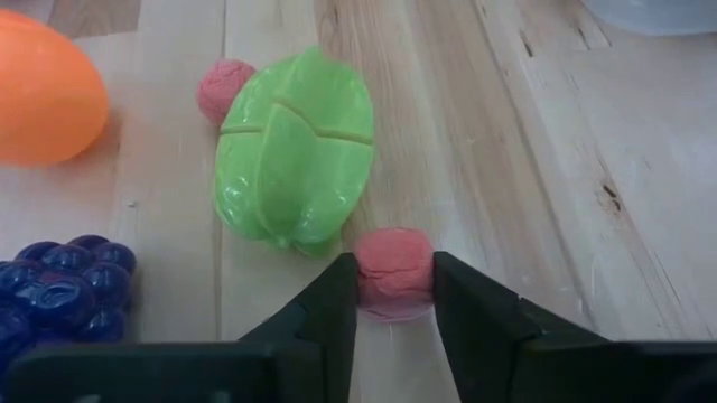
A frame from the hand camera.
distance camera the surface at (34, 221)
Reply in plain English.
The camera is separated from the surface at (34, 221) by 14 cm.
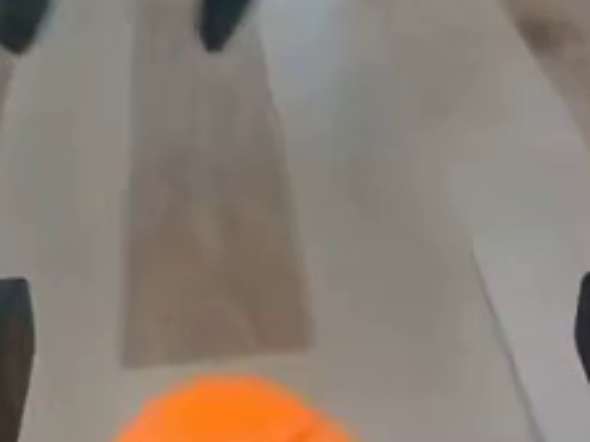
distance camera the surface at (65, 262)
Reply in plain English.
The camera is separated from the surface at (65, 262) by 22 cm.
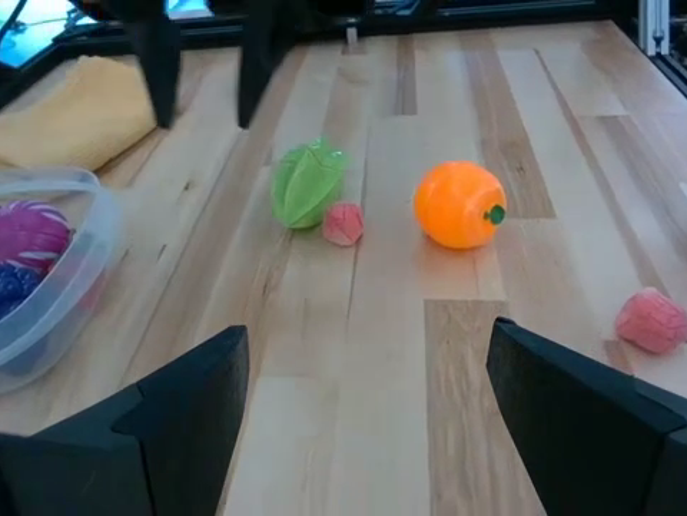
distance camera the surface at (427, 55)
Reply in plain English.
The camera is separated from the surface at (427, 55) by 55 cm.
